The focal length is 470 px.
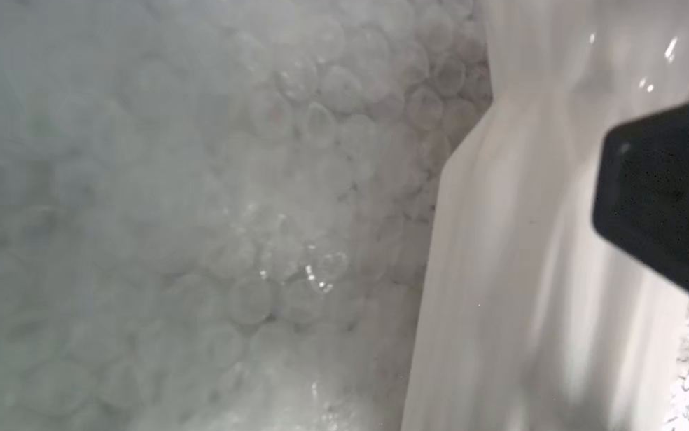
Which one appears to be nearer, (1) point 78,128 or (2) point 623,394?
(2) point 623,394

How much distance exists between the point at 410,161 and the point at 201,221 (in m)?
0.050

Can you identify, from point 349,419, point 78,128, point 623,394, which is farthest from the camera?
point 349,419

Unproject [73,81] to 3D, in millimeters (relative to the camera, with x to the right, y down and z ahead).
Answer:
(-49, -23, 105)

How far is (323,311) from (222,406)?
30 millimetres

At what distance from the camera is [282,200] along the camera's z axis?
116mm

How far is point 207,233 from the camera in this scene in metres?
0.114

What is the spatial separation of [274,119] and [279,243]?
0.027 m

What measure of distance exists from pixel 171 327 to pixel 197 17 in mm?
62

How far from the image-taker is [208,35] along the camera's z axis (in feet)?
0.356

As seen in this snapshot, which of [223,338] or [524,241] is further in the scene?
[223,338]

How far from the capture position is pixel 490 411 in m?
0.093

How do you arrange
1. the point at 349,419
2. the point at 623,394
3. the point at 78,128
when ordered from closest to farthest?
the point at 623,394, the point at 78,128, the point at 349,419

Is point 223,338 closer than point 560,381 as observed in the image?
No

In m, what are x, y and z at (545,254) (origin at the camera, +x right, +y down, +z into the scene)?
(0.041, 0.008, 0.089)

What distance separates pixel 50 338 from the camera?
0.362 ft

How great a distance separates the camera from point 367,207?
12.1cm

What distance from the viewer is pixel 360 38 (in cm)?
11.5

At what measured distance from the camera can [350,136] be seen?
0.386 feet

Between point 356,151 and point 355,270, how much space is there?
1.11 inches

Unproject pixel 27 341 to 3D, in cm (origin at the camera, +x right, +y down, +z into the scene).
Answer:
(-5.9, 2.3, 10.9)

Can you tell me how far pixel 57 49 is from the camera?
0.104 meters
